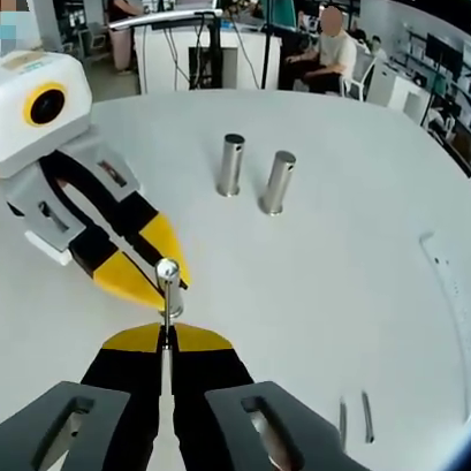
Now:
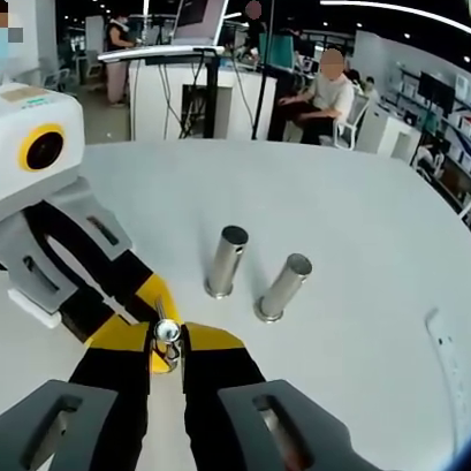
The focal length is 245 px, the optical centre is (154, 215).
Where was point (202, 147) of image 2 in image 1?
[209, 96]
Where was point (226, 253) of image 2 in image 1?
[229, 156]
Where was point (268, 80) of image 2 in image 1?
[273, 39]
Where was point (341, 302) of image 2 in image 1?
[334, 207]
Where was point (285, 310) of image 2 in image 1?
[283, 204]
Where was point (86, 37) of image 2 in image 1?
[85, 10]
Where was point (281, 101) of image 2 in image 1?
[288, 60]
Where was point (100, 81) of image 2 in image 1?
[106, 51]
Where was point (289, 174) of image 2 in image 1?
[287, 114]
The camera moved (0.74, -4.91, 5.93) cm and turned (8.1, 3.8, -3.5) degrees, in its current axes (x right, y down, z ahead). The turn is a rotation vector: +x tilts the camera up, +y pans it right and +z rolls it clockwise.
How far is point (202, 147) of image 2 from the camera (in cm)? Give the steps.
In image 1: (209, 96)
Lens distortion: too large to triangulate
Depth ≈ 41.5 cm
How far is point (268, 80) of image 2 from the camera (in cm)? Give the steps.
In image 1: (273, 39)
Lens distortion: too large to triangulate
Depth ≈ 156.7 cm
